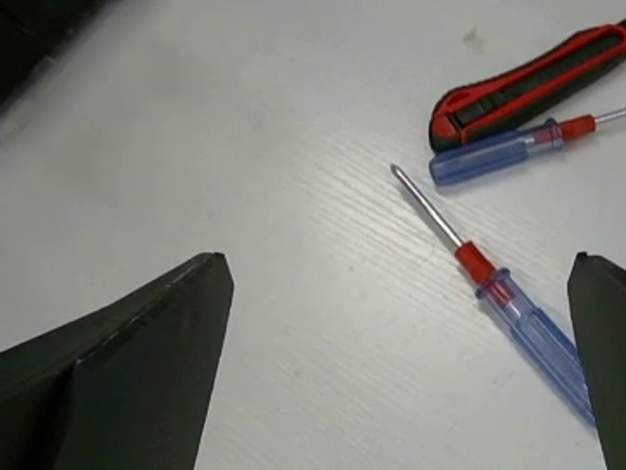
**Question:** what is distance of the red-and-black cutter at [536, 85] to the camera
Options: 79.0 cm | 154.9 cm | 40.3 cm
**Answer:** 40.3 cm

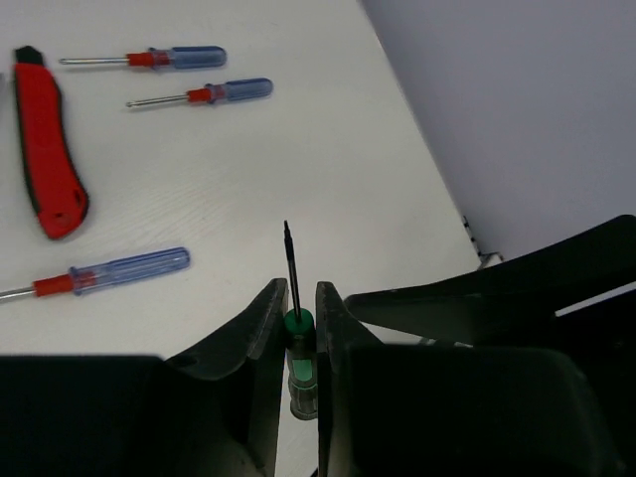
**Question:** what is distance of the red utility knife at [45, 139] to the camera
Options: 17.5 cm | 49.8 cm | 29.5 cm
**Answer:** 29.5 cm

